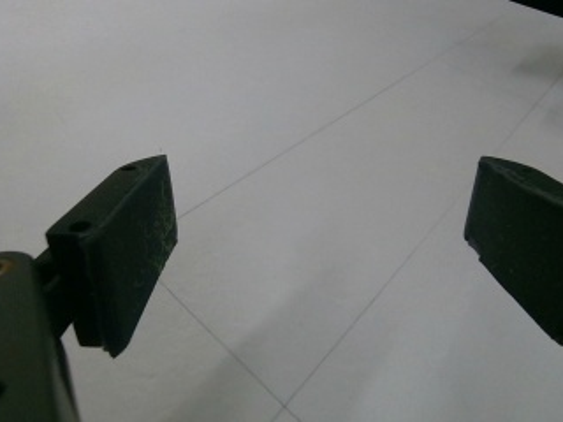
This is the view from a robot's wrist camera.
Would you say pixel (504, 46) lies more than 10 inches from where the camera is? yes
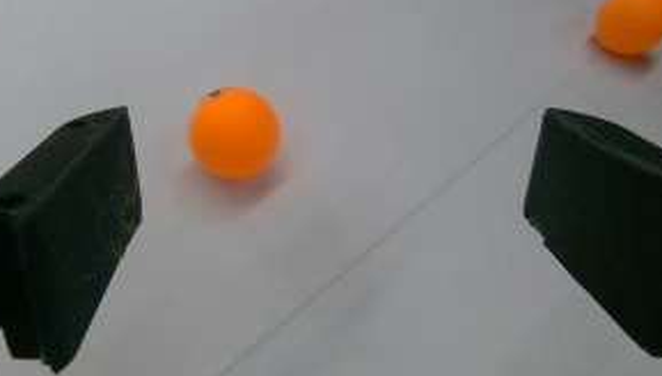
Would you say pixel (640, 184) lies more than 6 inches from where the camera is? no
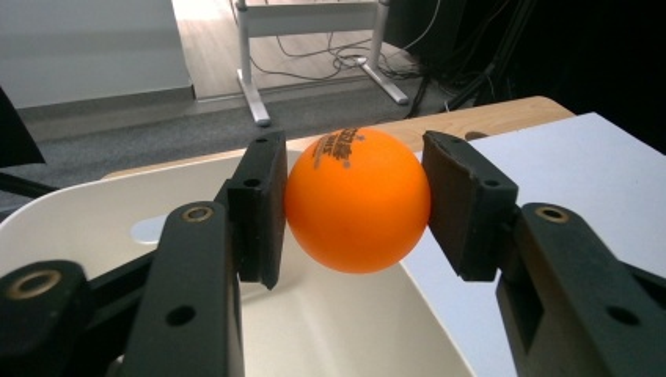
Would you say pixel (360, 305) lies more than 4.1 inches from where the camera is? yes
